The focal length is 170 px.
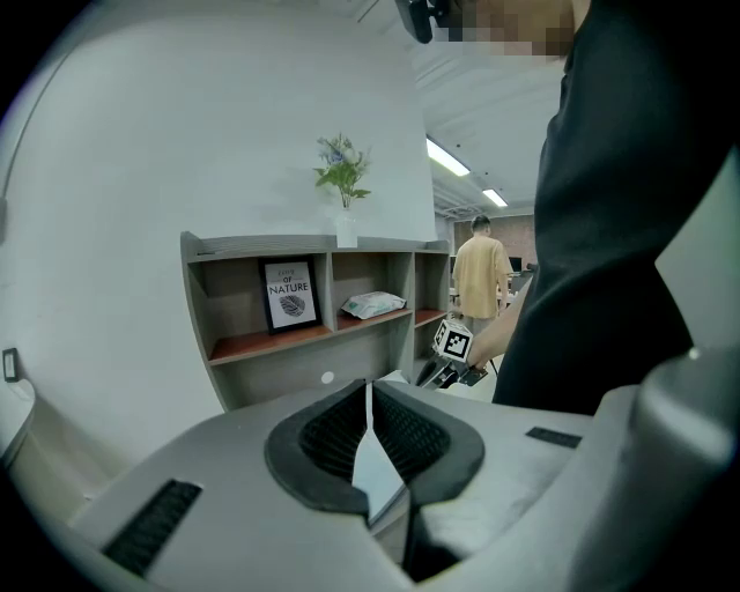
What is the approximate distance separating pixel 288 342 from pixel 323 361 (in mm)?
228

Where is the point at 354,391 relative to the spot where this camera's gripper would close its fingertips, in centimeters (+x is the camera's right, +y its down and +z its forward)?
(-1.7, 0.1, -1.7)

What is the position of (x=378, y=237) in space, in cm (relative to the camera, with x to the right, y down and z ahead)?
(3.2, -22.6, 64.3)

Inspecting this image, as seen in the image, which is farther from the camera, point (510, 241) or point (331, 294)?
point (510, 241)

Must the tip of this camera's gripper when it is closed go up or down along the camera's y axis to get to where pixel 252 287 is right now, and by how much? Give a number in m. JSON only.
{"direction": "up", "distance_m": 0.079}

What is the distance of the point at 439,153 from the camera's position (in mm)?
1591

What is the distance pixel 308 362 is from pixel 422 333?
59.3 cm

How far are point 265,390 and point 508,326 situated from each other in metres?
0.699

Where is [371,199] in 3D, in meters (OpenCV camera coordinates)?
(0.005, -0.366, 0.605)

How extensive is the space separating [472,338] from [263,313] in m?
0.539

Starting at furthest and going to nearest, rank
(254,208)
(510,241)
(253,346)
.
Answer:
(510,241) > (254,208) > (253,346)

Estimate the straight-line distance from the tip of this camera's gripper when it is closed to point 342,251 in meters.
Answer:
0.364

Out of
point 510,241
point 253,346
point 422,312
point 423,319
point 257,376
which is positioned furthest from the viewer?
point 510,241

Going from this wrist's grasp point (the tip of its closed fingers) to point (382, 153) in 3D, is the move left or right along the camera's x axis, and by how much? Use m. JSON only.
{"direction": "right", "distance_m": 0.041}

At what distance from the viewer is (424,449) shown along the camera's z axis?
0.061 m

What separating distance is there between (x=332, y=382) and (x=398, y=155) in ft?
3.271

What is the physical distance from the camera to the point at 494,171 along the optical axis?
2.460 m

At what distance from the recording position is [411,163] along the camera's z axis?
70.5 cm

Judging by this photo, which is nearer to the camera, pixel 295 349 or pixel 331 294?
pixel 331 294

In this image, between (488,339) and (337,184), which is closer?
(488,339)

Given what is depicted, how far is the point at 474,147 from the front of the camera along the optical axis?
6.199 feet

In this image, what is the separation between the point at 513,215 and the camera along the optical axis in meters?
3.931

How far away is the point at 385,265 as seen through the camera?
685 millimetres

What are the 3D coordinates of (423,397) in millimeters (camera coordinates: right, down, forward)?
(28, 53, 82)

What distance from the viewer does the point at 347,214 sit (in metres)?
0.494

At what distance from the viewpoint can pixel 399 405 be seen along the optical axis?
79 millimetres

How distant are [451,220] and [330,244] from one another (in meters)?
6.108
